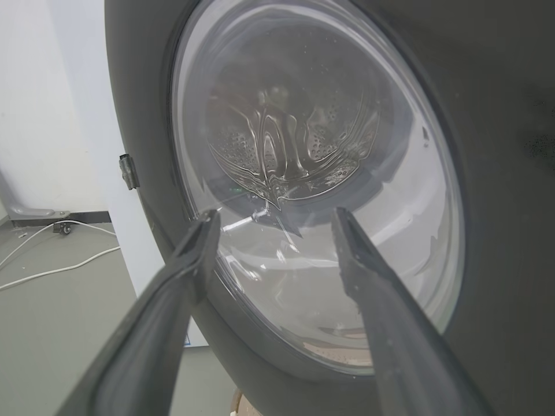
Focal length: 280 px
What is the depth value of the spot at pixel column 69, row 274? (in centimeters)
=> 88.8 centimeters
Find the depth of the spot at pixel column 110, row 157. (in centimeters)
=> 39.5 centimeters
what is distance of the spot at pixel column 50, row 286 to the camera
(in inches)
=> 33.2 inches
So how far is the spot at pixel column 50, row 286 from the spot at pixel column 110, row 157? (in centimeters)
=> 70.6 centimeters
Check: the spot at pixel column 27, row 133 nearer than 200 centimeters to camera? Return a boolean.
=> True
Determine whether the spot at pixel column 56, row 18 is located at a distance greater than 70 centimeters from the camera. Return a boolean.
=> False
